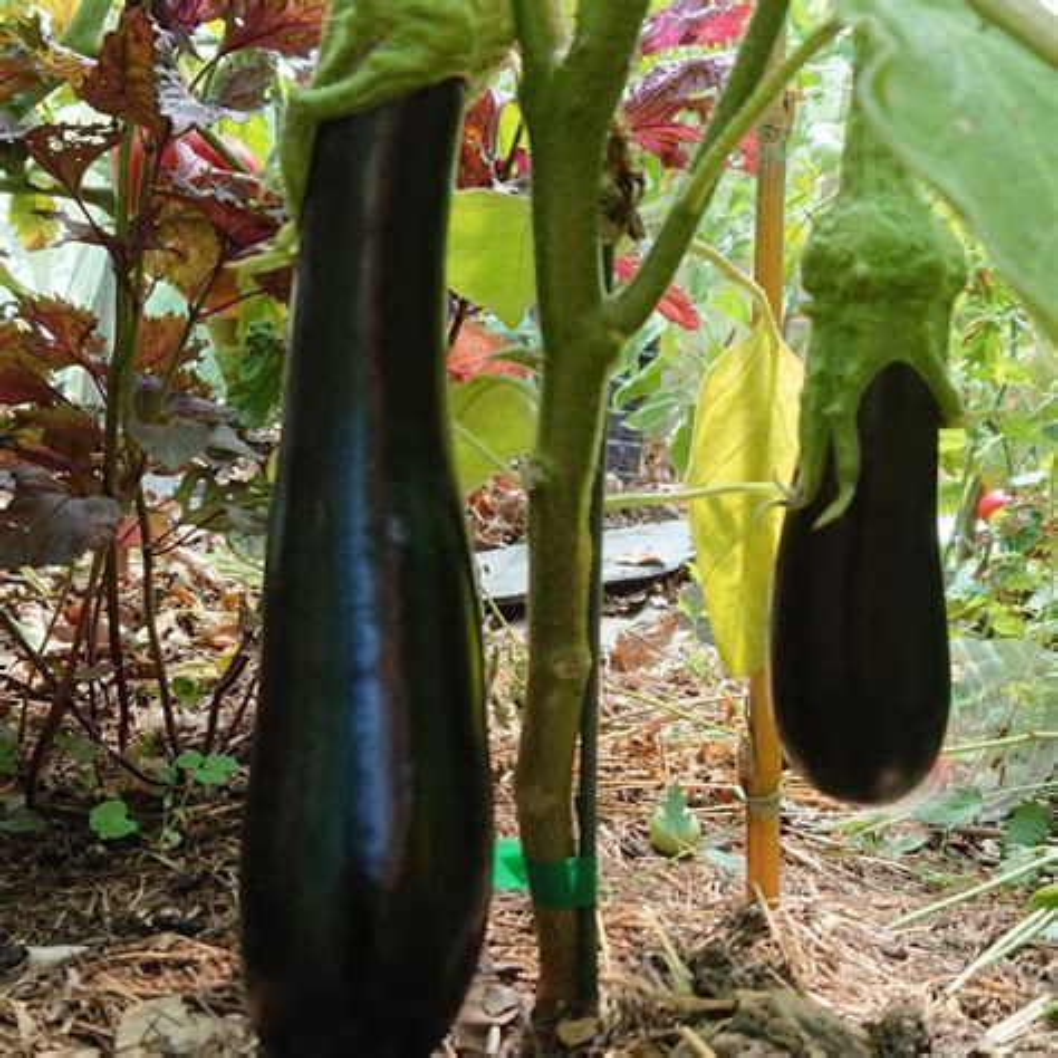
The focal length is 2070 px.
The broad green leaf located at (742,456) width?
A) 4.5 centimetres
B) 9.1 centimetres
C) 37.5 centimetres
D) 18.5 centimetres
A)
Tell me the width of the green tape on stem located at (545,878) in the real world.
1.8 centimetres
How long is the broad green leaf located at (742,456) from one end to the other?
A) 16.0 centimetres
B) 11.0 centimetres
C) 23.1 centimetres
A)
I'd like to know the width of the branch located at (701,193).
1.0 centimetres
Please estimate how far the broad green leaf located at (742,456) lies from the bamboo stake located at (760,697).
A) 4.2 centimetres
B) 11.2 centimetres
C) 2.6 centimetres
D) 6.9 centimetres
B)
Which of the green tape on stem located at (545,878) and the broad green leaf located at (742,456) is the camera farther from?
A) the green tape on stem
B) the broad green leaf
B)
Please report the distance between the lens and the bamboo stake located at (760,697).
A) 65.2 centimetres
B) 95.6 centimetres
B)
